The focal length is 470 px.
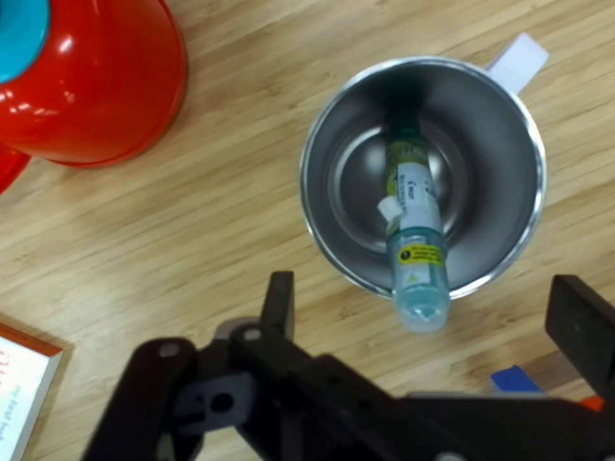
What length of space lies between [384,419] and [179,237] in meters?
0.21

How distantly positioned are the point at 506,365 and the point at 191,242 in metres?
0.19

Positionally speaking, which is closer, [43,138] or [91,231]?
[43,138]

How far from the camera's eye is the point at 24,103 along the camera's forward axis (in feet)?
0.64

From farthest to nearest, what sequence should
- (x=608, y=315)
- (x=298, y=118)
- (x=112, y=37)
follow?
1. (x=298, y=118)
2. (x=112, y=37)
3. (x=608, y=315)

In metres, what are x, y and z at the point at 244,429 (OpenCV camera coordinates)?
(-0.015, 0.049, 0.116)

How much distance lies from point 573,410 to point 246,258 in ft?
0.66

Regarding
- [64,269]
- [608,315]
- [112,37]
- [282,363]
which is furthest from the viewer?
[64,269]

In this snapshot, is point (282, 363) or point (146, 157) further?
point (146, 157)

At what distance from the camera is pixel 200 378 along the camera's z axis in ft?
0.36

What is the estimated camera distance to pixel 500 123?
0.579 feet

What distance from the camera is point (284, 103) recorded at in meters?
0.26

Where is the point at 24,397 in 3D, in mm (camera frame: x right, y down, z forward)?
(-160, 95, 277)

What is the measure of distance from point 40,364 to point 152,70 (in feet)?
0.58

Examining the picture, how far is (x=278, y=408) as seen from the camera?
9.8 cm

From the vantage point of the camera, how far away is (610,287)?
24.9cm

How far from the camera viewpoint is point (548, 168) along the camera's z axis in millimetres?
248

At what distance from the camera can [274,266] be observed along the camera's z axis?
269mm

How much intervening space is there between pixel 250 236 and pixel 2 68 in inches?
5.28

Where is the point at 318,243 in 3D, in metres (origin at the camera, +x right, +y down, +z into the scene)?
(0.004, 0.005, 0.173)

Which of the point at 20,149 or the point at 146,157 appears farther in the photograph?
the point at 146,157

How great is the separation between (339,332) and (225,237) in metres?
0.09

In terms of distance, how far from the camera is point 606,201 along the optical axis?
0.807 feet
